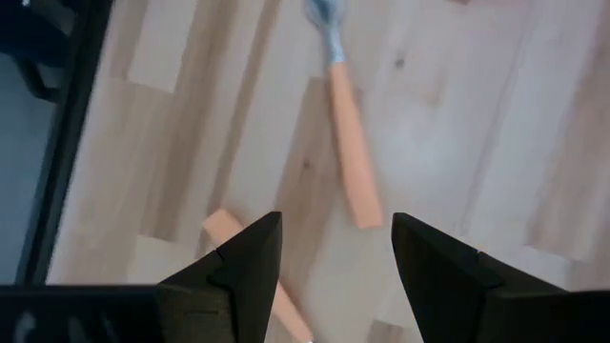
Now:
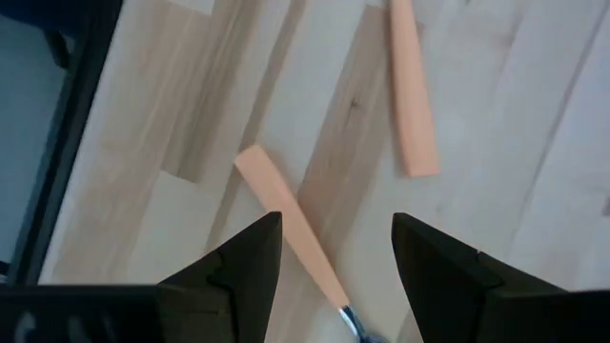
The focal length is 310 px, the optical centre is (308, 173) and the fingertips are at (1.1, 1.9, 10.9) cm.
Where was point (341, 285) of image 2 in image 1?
[305, 323]
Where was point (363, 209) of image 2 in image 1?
[320, 258]
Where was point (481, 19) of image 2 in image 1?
[411, 83]
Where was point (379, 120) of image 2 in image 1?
[329, 177]
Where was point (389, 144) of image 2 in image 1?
[339, 200]
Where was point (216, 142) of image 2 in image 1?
[187, 207]
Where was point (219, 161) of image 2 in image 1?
[191, 223]
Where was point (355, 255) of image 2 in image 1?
[316, 297]
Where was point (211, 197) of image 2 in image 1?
[185, 256]
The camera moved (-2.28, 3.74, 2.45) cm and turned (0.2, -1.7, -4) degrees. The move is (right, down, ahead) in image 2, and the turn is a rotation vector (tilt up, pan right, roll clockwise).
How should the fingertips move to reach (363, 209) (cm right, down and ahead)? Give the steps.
In image 1: (320, 258)
Lens distortion: small
Corrected for the turn = (320, 258) rotated by (-0.2, 1.7, 4) degrees = (323, 260)
Shift in y = 260 - 209 = 51 px
Pixels from centre = 260 - 173 = 87 px
Depth = (focal length × move down - pixels from centre × move ahead) / shift = (310 × 3.74 - 87 × 2.45) / 51 = (1159.4 - 213.15) / 51 = 946.25 / 51 = 18.6 cm
Right of the camera = (x - centre x) × depth / focal length = (363 - 308) × 18.6 / 310 = 3.3 cm
Down from the camera = (y - centre y) × depth / focal length = (209 - 173) × 18.6 / 310 = 2.2 cm
Offset = (right, down, depth) - fingertips = (3.3, 2.2, 18.6) - (1.1, 1.9, 10.9) = (2.2, 0.3, 7.7) cm
Would closing now pinch that exact spot? no
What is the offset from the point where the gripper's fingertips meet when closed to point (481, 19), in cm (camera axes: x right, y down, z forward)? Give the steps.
In image 1: (411, 83)
Lens distortion: small
Corrected for the turn = (411, 83) rotated by (-0.2, 1.7, 4) degrees = (427, 91)
Shift in y = 91 - 19 = 72 px
Pixels from centre = 91 - 173 = -82 px
Depth = (focal length × move down - pixels from centre × move ahead) / shift = (310 × 3.74 - (-82) × 2.45) / 72 = (1159.4 - (-200.9)) / 72 = 1360.3 / 72 = 18.9 cm
Right of the camera ≈ 10.7 cm
Down from the camera ≈ -9.5 cm
Offset = (right, down, depth) - fingertips = (10.7, -9.5, 18.9) - (1.1, 1.9, 10.9) = (9.6, -11.4, 8.0) cm
Would closing now pinch that exact spot? no
